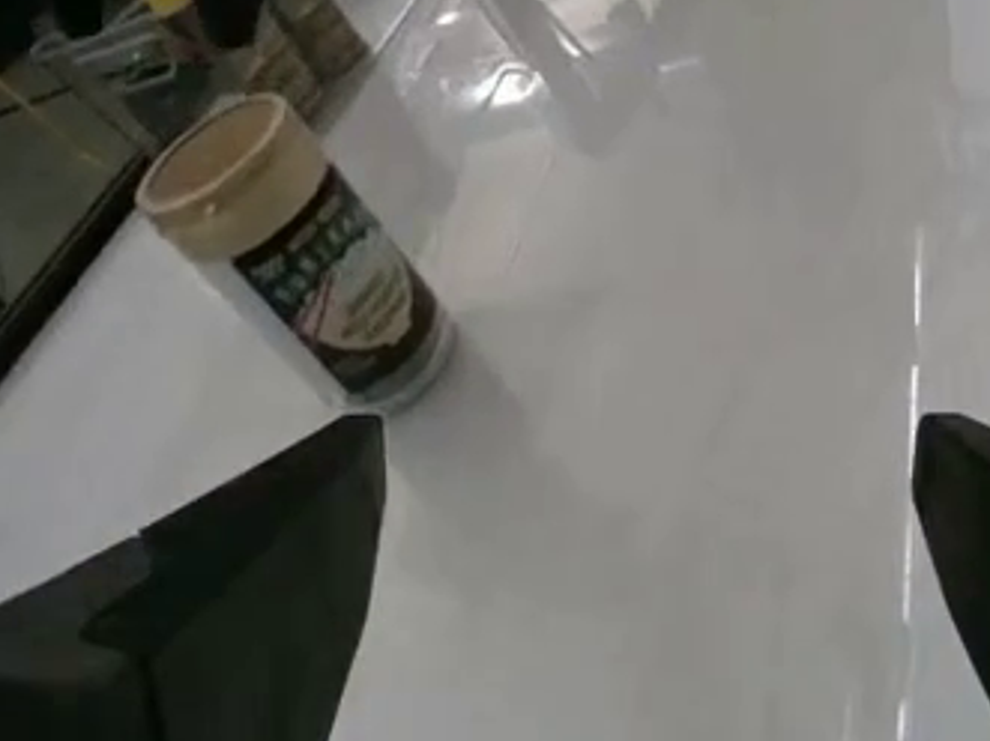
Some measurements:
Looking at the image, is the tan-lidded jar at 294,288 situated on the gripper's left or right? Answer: Left
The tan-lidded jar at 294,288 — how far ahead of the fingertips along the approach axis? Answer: Roughly 19.8 cm
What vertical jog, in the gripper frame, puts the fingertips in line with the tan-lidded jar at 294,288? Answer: Down by 5.3 cm
